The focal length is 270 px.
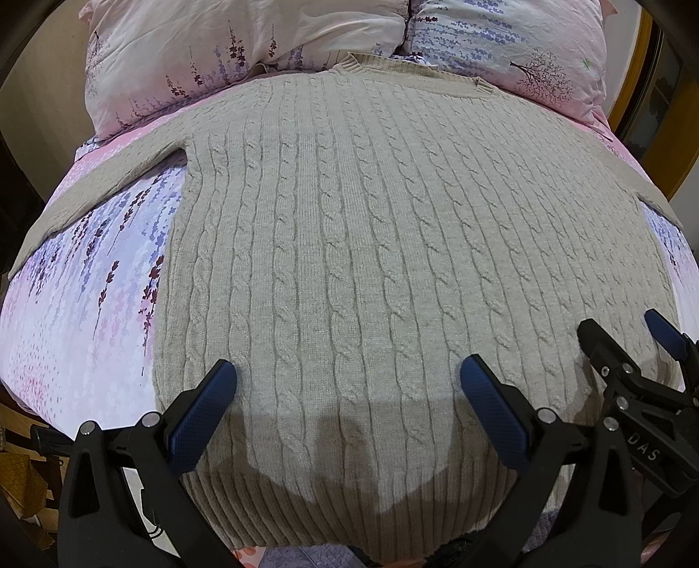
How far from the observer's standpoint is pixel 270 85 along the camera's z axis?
245 mm

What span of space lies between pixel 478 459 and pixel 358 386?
0.06m

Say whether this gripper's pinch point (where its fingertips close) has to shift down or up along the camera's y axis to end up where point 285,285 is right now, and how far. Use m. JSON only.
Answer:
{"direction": "up", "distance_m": 0.034}

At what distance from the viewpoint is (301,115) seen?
206 mm

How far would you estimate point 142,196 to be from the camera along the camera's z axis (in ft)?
0.57

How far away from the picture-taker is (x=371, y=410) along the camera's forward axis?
97 millimetres

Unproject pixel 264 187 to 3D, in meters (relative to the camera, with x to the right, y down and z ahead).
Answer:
(-0.054, -0.062, 0.159)

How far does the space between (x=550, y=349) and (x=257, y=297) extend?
14.7cm

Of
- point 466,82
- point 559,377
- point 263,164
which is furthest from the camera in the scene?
point 466,82

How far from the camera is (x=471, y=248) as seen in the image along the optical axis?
0.448 feet

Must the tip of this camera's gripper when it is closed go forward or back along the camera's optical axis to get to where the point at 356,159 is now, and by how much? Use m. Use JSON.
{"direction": "forward", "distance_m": 0.041}

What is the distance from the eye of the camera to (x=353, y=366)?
106mm

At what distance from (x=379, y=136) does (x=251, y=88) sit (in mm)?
199

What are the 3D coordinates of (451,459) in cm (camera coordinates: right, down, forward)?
(4.1, 7.1, 8.6)

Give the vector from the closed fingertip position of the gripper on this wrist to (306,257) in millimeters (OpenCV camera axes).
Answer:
(-21, -48, 1)

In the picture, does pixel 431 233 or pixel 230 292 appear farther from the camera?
pixel 431 233

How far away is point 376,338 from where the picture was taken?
112mm

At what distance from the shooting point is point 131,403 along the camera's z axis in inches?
3.87

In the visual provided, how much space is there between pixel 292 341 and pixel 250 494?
2.78 inches

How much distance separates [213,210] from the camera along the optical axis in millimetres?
145

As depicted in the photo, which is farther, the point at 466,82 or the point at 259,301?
the point at 466,82

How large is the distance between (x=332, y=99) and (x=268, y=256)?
0.637ft

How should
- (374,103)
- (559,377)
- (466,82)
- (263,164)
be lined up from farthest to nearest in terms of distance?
1. (466,82)
2. (374,103)
3. (263,164)
4. (559,377)

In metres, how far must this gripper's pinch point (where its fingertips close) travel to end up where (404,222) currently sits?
0.08

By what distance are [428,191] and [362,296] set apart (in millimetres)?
85

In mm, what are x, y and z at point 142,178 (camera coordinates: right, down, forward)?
(-200, -103, 189)
